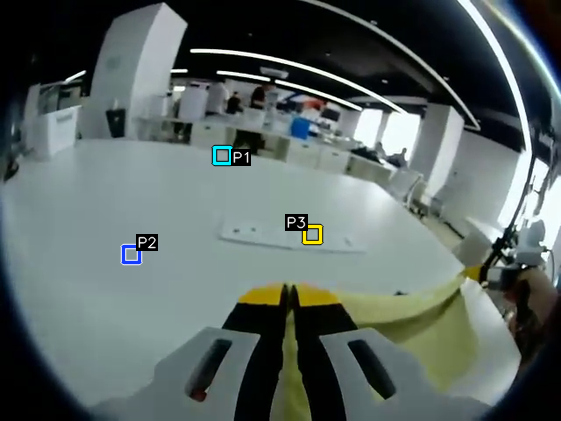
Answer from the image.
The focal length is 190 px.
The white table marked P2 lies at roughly 19.3 centimeters from the camera.
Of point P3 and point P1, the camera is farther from point P1.
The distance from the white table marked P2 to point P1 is 59.9 centimeters.
